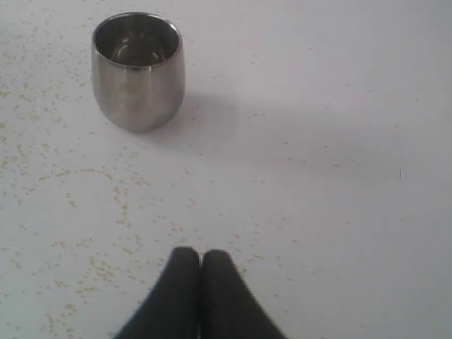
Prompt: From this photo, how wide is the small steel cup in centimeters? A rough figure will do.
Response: 7 cm

